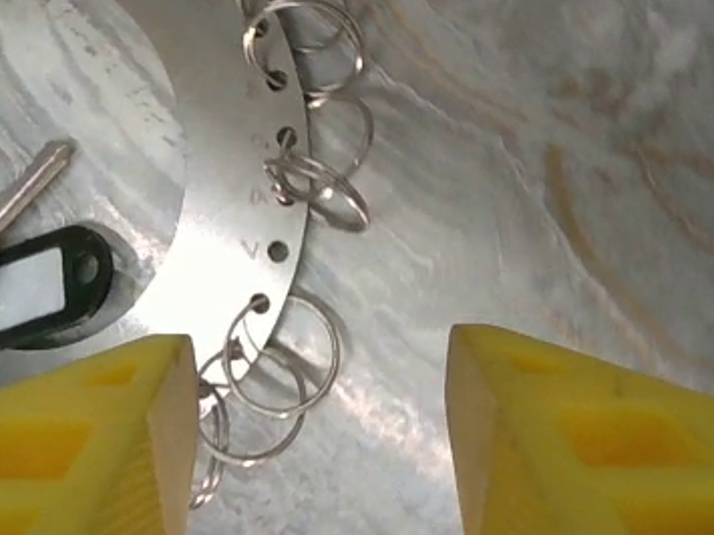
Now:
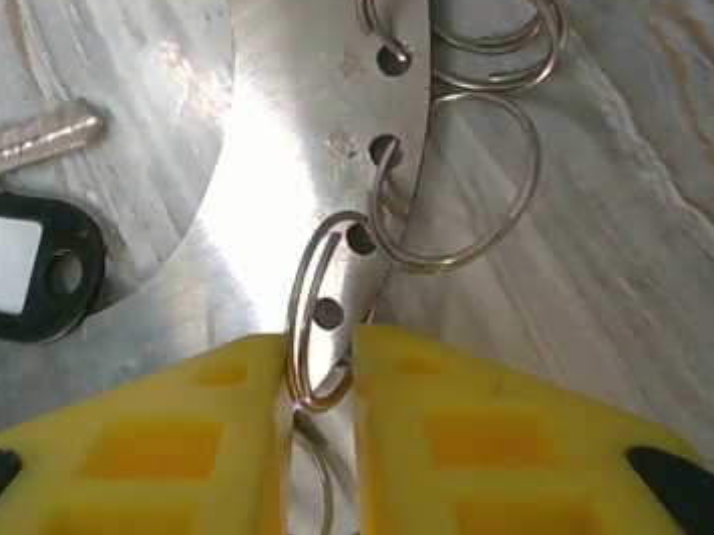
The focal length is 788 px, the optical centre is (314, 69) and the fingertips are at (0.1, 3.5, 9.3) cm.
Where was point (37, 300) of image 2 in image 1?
[72, 293]
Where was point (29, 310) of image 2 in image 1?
[68, 303]
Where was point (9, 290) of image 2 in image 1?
[51, 297]
